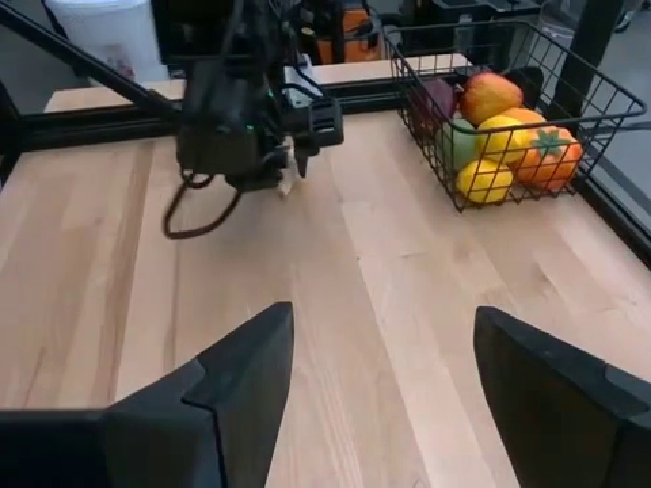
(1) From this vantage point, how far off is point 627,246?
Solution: 47 cm
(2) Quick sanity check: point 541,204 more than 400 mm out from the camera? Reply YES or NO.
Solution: YES
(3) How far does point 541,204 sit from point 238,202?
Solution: 37 cm
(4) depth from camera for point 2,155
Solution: 63 cm
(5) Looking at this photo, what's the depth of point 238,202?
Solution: 53 cm
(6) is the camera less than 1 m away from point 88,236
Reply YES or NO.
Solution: YES
